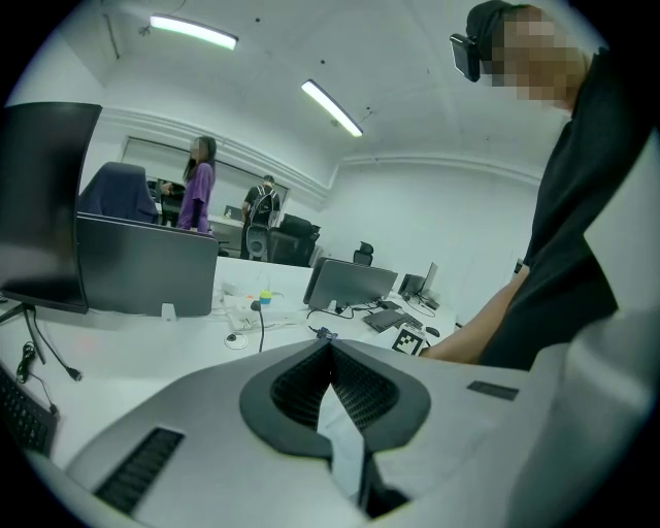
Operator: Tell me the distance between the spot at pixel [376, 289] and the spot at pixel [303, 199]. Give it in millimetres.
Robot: 3546 millimetres
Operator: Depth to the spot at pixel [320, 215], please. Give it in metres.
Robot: 4.185 metres
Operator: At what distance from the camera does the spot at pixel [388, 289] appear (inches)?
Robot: 46.7 inches
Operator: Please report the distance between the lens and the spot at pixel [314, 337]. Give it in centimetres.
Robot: 53.2 centimetres
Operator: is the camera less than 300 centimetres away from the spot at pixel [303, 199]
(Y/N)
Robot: N
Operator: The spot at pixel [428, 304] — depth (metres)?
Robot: 1.574 metres
